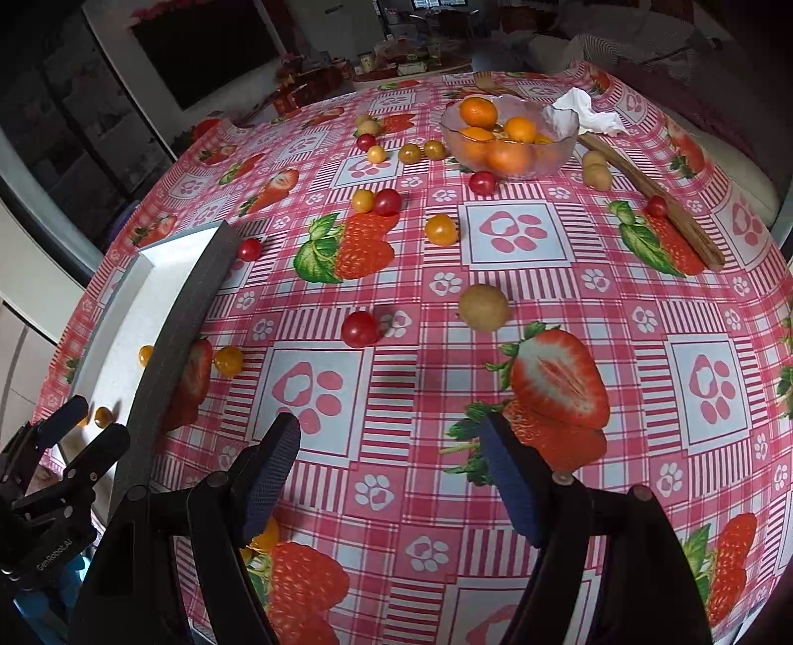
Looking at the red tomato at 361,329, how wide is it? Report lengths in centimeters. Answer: 2.1
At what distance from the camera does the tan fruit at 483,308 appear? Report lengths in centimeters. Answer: 14.4
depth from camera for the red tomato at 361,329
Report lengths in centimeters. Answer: 16.2
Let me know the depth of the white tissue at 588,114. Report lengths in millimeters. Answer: 206
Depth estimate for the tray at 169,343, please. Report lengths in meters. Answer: 0.192
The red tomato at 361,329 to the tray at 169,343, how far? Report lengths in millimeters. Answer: 158
